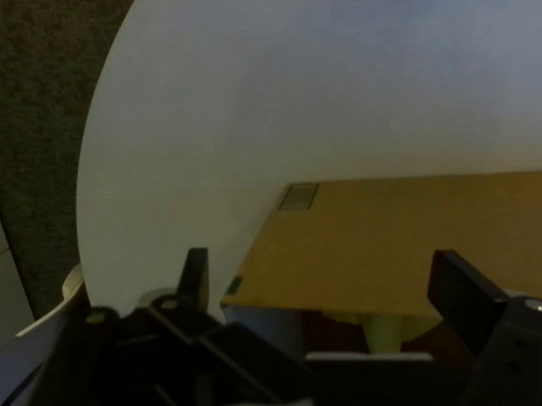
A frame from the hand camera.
The point at 163,282 and the point at 501,254 differ in depth, and the closer of them is the point at 501,254.
The point at 307,153 and the point at 319,21 differ in depth, and the closer of them is the point at 319,21.
The point at 241,31 and the point at 274,252 differ in depth, and the closer of them is the point at 274,252.
The point at 241,31 and the point at 274,252 are 27.6 cm apart.
